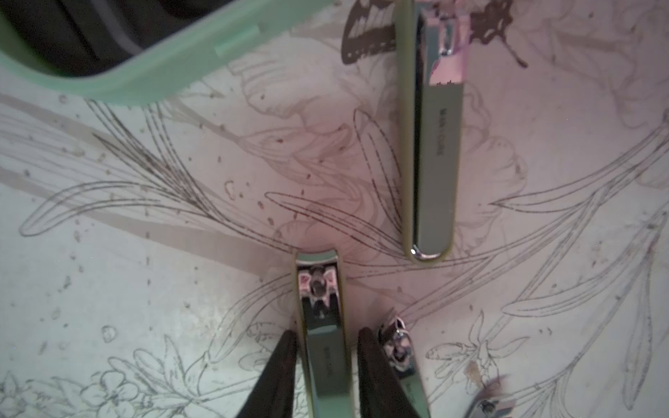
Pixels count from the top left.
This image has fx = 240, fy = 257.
Taking depth into account, the point at 57,298 and the grey metal nail clipper @ 321,330 are 10 cm apart.
Looking through the camera, the grey metal nail clipper @ 321,330 is about 8 cm away.
The range from the camera to the small clipper @ 403,357 is 9 cm.
The point at 601,225 sits 11 cm from the camera.
The segment joining the small clipper @ 403,357 and the point at 601,225 has a length of 10 cm.
Measured from the camera, the point at 57,298 is 8 cm away.
From where the picture was taken, the point at 614,326 is about 12 cm away.
